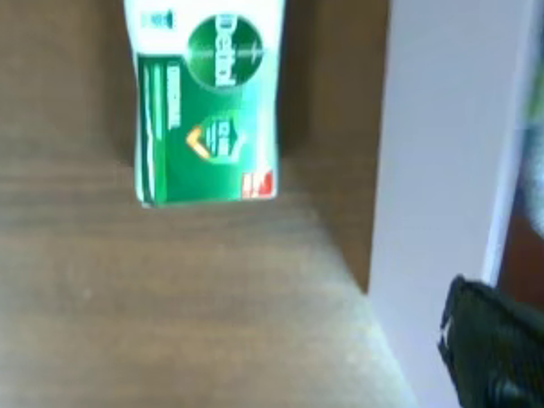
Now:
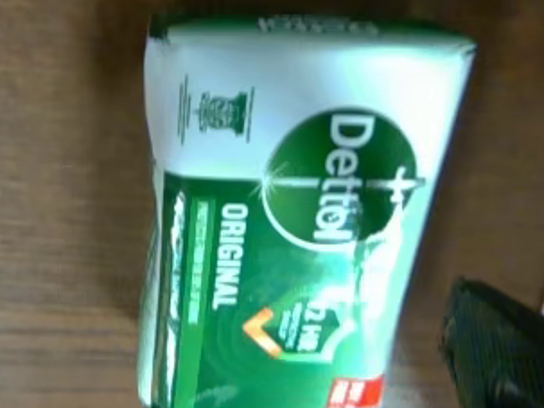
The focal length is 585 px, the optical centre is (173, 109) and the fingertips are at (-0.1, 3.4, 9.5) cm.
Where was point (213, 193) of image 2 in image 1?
[161, 61]
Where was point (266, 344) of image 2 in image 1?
[200, 151]
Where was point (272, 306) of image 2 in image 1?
[199, 126]
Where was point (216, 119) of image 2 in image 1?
[158, 23]
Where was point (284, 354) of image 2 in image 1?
[211, 158]
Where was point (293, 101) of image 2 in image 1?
[195, 11]
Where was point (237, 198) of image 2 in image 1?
[173, 63]
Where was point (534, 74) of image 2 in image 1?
[341, 1]
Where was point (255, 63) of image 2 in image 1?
out of view
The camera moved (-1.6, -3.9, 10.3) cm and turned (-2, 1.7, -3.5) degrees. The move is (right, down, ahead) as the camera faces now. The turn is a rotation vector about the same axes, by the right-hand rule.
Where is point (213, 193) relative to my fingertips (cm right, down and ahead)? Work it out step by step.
Same point in image 1: (161, 61)
Lens distortion: small
With the camera's turn undone = (161, 61) rotated by (2, -1.7, 3.5) degrees = (147, 39)
Shift in y = 39 − 193 = -154 px
Pixels from centre = 39 − 109 = -70 px
Depth = (focal length × move down − pixels from centre × move ahead) ÷ shift = (585 × (-3.9) − (-70) × 10.3) ÷ (-154) = (-2281.5 − (-721)) ÷ (-154) = -1560.5 ÷ (-154) = 10.1 cm
Right of the camera = (x − centre x) × depth ÷ focal length = (213 − 173) × 10.1 ÷ 585 = 0.7 cm
Down from the camera = (y − centre y) × depth ÷ focal length = (193 − 109) × 10.1 ÷ 585 = 1.5 cm
From the fingertips = (right, down, depth) − fingertips = (0.7, 1.5, 10.1) − (-0.1, 3.4, 9.5) = (0.8, -1.9, 0.6) cm
Between the fingers? maybe
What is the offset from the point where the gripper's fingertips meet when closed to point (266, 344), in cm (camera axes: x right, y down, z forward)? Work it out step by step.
Same point in image 1: (200, 151)
Lens distortion: small
With the camera's turn undone = (200, 151) rotated by (2, -1.7, 3.5) degrees = (181, 132)
Shift in y = 132 − 344 = -212 px
Pixels from centre = 132 − 109 = 23 px
Depth = (focal length × move down − pixels from centre × move ahead) ÷ shift = (585 × (-3.9) − 23 × 10.3) ÷ (-212) = (-2281.5 − 236.9) ÷ (-212) = -2518.4 ÷ (-212) = 11.9 cm
Right of the camera = (x − centre x) × depth ÷ focal length = (266 − 173) × 11.9 ÷ 585 = 1.9 cm
Down from the camera = (y − centre y) × depth ÷ focal length = (344 − 109) × 11.9 ÷ 585 = 4.8 cm
From the fingertips = (right, down, depth) − fingertips = (1.9, 4.8, 11.9) − (-0.1, 3.4, 9.5) = (2.0, 1.4, 2.4) cm
Between the fingers? no
